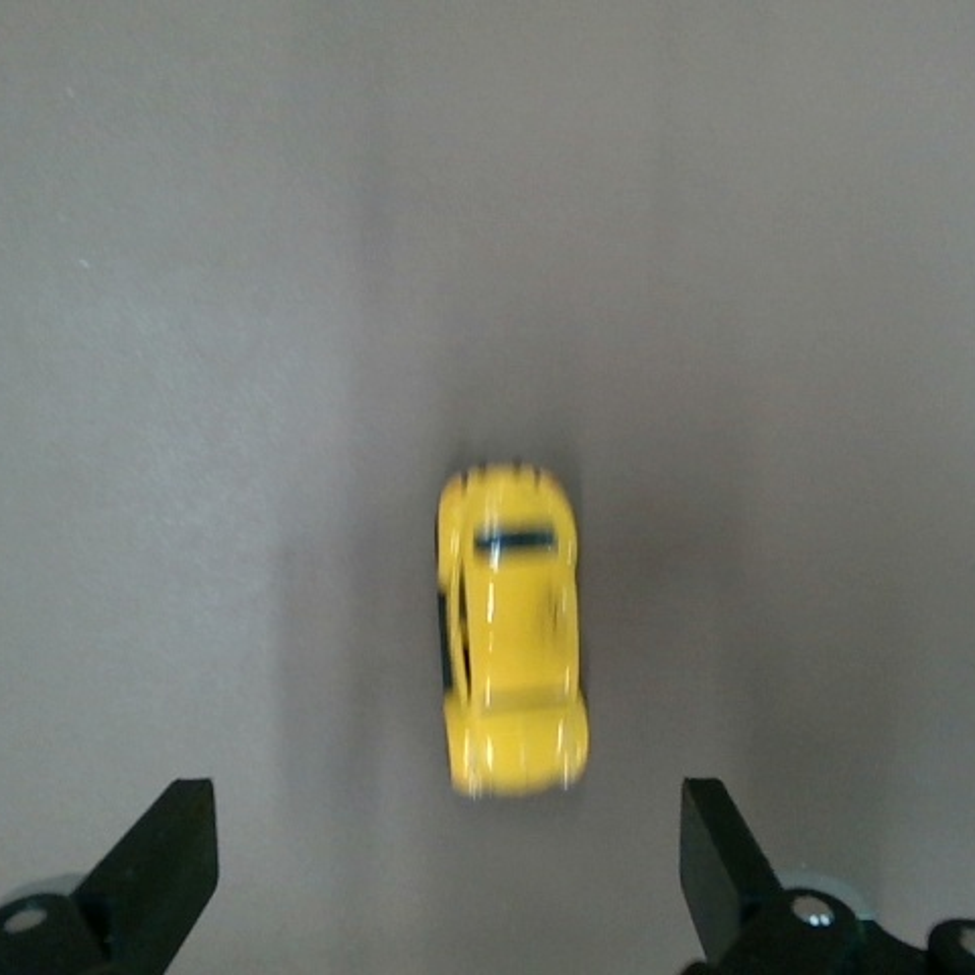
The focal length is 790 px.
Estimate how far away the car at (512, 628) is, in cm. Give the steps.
Real span: about 4.0 cm
Edges: (443, 633), (579, 625)
Span in pixels = sqrt((579 - 443)^2 + (633 - 625)^2) = 136 px
Distance from the camera = focal length * real span / span in pixels = 790 * 4.0 / 136 = 23.2 cm
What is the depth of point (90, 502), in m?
0.247
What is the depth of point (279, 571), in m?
0.258
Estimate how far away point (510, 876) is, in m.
0.276
